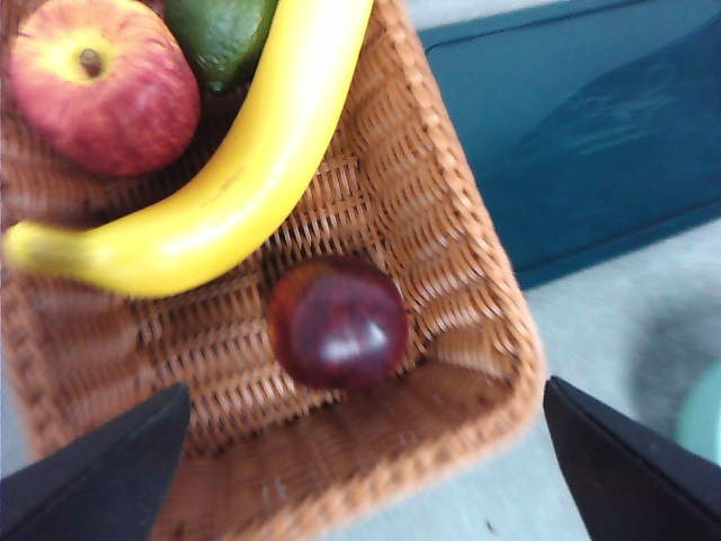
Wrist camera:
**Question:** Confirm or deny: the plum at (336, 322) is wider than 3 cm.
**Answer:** yes

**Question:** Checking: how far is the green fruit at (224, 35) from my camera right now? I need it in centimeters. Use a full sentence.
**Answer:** Along the camera's viewing axis, the green fruit at (224, 35) is 23.1 cm out.

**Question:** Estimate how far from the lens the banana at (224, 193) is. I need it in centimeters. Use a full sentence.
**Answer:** From the lens, the banana at (224, 193) is about 22.1 cm away.

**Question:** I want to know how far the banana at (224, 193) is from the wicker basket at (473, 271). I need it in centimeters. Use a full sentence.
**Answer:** From the banana at (224, 193) to the wicker basket at (473, 271) it is 11.5 cm.

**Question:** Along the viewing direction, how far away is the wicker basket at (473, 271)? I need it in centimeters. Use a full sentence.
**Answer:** The depth of the wicker basket at (473, 271) is 23.2 cm.

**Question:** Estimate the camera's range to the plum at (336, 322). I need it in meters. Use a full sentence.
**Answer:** The range from the camera to the plum at (336, 322) is 0.201 m.

